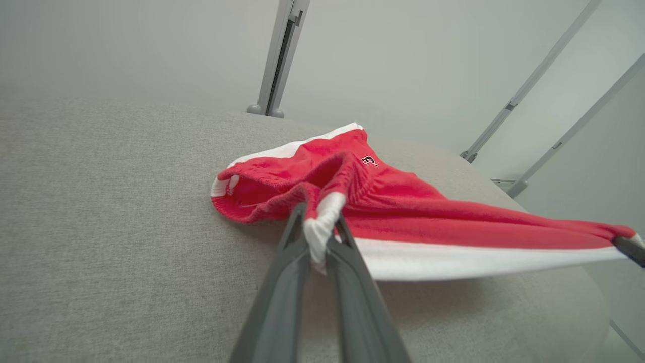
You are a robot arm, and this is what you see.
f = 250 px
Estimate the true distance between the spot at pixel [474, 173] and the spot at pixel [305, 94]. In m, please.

0.519

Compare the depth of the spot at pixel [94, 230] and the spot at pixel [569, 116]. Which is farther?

spot at pixel [569, 116]

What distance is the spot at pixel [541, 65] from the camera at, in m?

0.969

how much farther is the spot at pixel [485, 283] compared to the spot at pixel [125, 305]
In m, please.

0.147

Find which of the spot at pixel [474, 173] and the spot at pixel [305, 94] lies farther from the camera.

spot at pixel [305, 94]

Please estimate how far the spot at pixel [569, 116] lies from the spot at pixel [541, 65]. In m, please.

0.266

